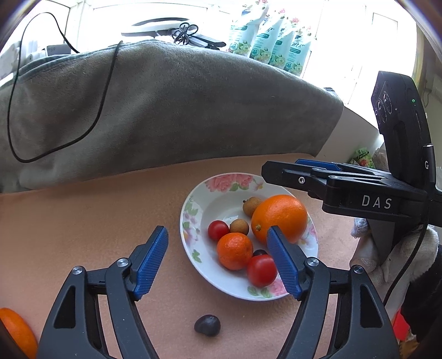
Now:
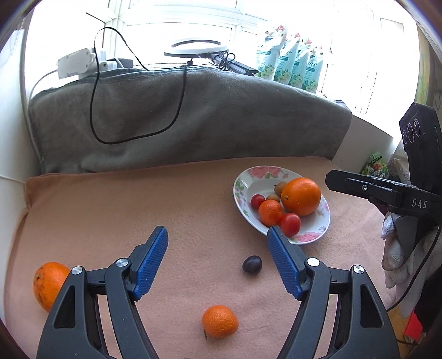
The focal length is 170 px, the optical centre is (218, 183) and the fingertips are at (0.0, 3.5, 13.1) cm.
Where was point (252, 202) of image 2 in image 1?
[209, 231]
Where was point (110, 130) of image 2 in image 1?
[33, 140]
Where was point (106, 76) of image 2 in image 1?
[23, 73]
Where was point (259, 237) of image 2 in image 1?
[213, 291]
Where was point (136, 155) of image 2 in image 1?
[63, 169]
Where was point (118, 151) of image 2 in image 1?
[46, 165]
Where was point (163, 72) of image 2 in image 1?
[88, 54]
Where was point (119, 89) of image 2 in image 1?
[32, 87]
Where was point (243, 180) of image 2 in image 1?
[197, 200]
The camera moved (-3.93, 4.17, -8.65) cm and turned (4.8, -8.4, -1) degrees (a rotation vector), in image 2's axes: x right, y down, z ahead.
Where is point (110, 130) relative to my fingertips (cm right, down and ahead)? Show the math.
Same point in image 1: (33, 140)
Lens distortion: too large to triangulate
Estimated depth ≈ 24.0 cm
Right of the camera ≈ -18.5 cm
Down from the camera ≈ -9.1 cm
From the fingertips = (right, down, depth) − fingertips = (-18.5, -9.1, 24.0) − (0.0, 3.5, 13.1) = (-18.5, -12.6, 10.9) cm
Between the fingers? no
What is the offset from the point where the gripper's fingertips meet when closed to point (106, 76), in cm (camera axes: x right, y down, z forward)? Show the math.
Same point in image 1: (23, 73)
Lens distortion: too large to triangulate
Estimated depth ≈ 18.1 cm
Right of the camera ≈ -17.3 cm
Down from the camera ≈ -16.7 cm
From the fingertips = (right, down, depth) − fingertips = (-17.3, -16.7, 18.1) − (0.0, 3.5, 13.1) = (-17.3, -20.2, 5.0) cm
Between the fingers? no
